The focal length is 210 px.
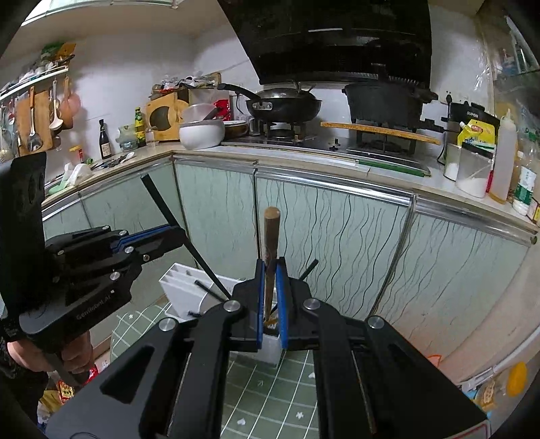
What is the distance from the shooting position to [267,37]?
27.80 inches

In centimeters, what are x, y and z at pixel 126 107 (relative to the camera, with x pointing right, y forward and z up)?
(-89.6, 95.3, 68.8)

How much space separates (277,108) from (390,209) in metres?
0.519

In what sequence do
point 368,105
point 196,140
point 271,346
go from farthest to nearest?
point 196,140, point 368,105, point 271,346

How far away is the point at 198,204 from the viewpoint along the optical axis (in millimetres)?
850

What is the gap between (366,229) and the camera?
486mm

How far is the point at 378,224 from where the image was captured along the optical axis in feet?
1.518

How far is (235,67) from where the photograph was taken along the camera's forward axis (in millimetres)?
1079

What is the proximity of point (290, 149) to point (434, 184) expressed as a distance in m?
0.425

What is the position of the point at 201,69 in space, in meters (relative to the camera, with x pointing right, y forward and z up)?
(-0.489, 1.204, 1.087)

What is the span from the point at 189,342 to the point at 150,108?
142.6 cm

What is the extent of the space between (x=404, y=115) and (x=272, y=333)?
2.221ft

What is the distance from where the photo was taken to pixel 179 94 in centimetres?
90.2

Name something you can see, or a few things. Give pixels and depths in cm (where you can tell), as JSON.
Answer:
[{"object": "white slotted plastic utensil caddy", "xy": [184, 287], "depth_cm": 33.1}, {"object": "green tiled mat", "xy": [270, 398]}, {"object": "brown round-tipped wooden chopstick", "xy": [271, 236], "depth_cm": 9.8}]

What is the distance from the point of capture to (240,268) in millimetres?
871

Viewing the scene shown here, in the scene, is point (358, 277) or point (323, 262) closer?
point (358, 277)

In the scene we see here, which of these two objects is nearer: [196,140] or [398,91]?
[398,91]

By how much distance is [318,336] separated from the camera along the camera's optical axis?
0.208 feet
